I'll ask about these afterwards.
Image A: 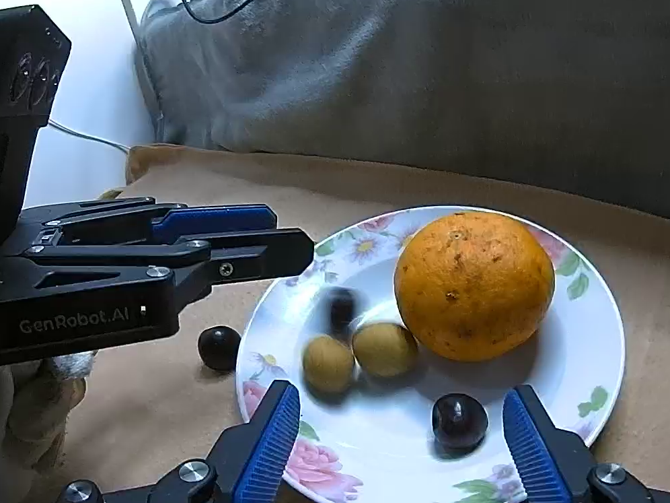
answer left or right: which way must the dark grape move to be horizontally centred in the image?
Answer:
left
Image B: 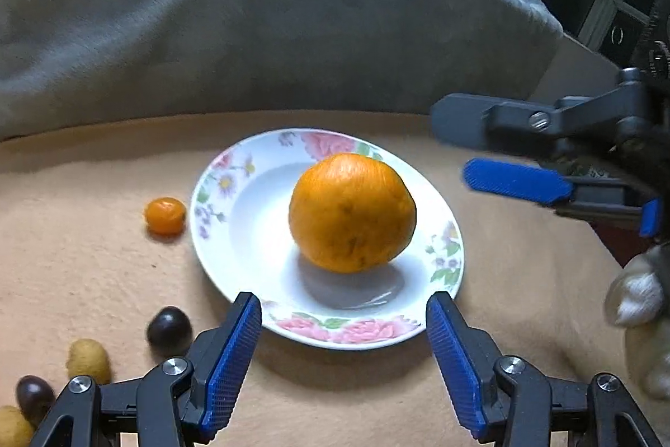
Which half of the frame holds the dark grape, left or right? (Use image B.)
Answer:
left
